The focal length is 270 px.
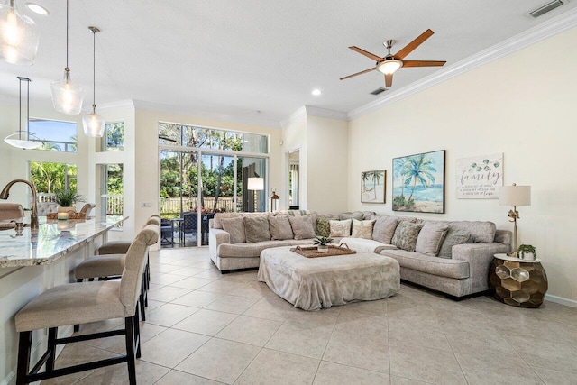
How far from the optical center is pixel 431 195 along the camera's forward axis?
4465 mm

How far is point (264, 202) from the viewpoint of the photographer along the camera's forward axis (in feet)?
23.7

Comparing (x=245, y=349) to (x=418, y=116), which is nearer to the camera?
(x=245, y=349)

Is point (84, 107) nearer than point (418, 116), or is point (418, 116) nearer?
point (418, 116)

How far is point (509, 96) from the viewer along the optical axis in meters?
3.52

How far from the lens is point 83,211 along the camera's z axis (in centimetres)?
342

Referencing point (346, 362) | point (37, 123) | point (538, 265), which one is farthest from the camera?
point (37, 123)

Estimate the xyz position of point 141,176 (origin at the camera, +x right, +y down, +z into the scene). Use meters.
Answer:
(-3.14, -0.35, 5.81)

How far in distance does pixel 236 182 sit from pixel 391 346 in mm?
5413

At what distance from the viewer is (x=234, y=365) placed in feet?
6.39

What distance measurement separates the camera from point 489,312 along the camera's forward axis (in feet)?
9.39

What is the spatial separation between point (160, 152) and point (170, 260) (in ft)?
8.12

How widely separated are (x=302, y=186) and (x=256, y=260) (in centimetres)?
233

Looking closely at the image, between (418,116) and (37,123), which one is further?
(37,123)

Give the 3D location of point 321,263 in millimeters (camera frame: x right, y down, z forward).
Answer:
(377, 817, 3111)

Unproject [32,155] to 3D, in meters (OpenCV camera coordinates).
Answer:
(-5.47, -0.79, 5.79)

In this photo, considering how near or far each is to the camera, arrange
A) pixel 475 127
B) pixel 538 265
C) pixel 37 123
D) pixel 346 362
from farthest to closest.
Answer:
pixel 37 123, pixel 475 127, pixel 538 265, pixel 346 362

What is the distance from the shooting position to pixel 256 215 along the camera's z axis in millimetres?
5188

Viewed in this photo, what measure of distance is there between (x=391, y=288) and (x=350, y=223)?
2159 millimetres

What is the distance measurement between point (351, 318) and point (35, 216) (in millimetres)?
2944

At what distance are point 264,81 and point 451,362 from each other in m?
4.51

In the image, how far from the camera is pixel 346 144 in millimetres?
6527

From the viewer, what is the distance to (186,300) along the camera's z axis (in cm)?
316
